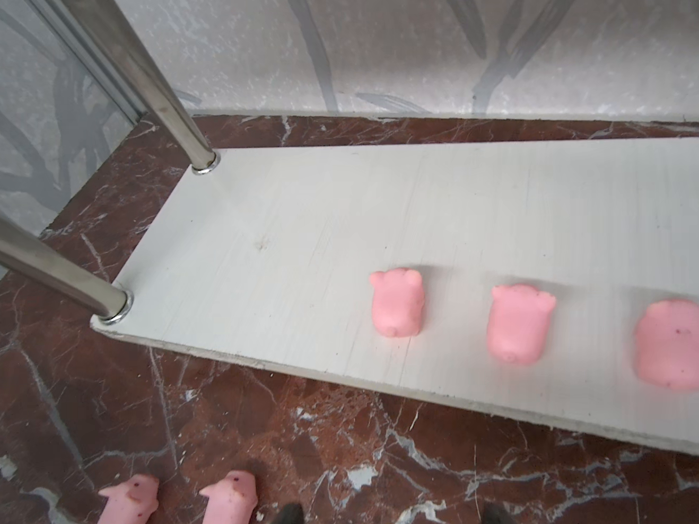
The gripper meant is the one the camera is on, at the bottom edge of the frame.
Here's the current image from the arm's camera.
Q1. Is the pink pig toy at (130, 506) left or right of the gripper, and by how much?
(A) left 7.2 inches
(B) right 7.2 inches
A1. (A)

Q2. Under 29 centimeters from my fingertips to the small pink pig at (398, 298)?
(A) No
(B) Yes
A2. (B)

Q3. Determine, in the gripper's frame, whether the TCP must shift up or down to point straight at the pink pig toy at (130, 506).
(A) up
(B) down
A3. (B)

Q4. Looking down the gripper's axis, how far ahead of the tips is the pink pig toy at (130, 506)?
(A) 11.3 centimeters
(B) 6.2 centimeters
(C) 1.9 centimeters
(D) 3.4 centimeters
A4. (A)

